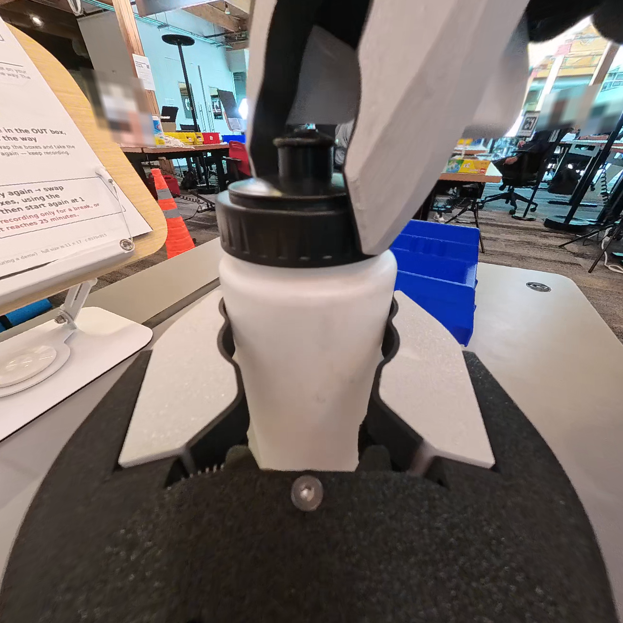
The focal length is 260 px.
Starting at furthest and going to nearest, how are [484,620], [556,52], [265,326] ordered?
[556,52]
[265,326]
[484,620]

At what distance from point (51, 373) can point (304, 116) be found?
1.191ft

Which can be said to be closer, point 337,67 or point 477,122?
point 477,122

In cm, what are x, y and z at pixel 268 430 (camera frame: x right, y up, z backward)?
(-2.0, -5.7, -12.5)

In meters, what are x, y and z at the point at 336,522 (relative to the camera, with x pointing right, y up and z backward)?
(0.004, -0.037, -0.045)

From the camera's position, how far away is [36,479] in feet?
0.67

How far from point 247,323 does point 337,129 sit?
2.32 metres

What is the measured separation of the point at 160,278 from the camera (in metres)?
0.49

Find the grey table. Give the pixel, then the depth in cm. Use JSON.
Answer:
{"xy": [539, 354], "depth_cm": 32.0}

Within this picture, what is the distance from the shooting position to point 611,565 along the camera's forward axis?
0.536 feet

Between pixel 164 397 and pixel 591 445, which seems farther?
pixel 591 445

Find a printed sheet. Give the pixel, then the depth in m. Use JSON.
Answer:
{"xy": [50, 175], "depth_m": 0.241}

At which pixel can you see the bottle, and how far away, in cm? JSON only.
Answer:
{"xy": [308, 350], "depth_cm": 9.1}

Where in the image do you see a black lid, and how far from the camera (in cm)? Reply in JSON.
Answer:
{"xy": [290, 232], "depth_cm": 7.2}

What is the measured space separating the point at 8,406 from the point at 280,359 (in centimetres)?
33.5

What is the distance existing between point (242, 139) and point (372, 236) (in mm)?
3863

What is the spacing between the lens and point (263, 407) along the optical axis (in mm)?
117

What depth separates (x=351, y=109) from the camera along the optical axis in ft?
0.41

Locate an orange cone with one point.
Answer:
(172, 215)

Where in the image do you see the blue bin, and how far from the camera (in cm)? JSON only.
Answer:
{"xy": [438, 269], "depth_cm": 44.6}

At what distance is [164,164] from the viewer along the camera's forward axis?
14.736ft

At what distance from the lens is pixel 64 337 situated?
334 millimetres

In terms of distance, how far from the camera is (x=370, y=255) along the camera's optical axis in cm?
8.1
